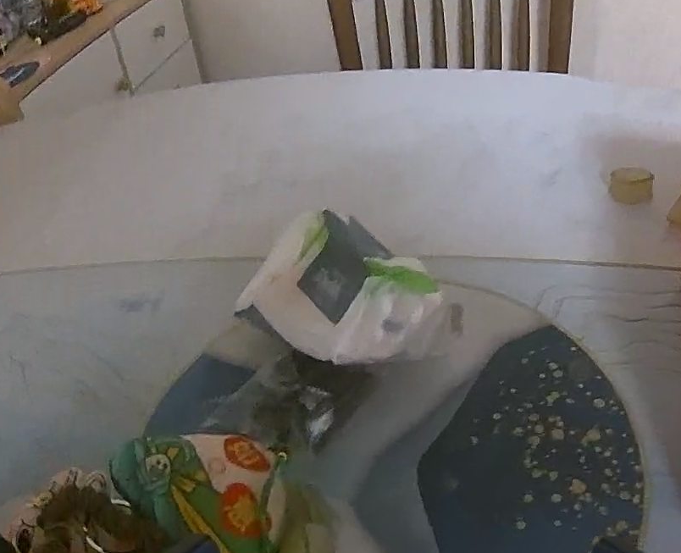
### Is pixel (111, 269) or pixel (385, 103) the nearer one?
pixel (111, 269)

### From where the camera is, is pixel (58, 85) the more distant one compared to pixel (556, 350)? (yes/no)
Yes.

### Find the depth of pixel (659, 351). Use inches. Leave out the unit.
11.8

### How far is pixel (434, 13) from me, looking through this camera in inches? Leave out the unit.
45.5

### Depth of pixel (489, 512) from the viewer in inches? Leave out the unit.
9.8

